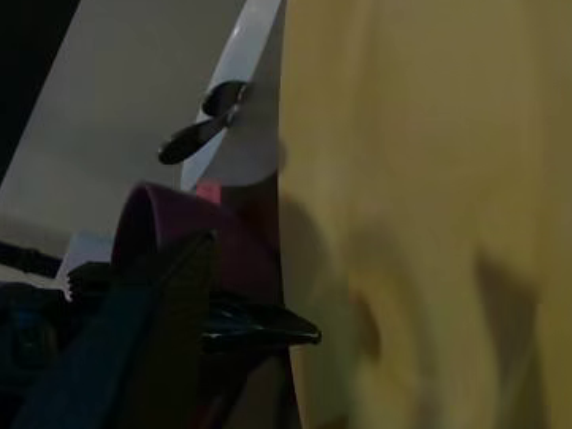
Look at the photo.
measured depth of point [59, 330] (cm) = 21.4
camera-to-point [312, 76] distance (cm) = 24.2
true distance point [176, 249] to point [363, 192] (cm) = 12.6
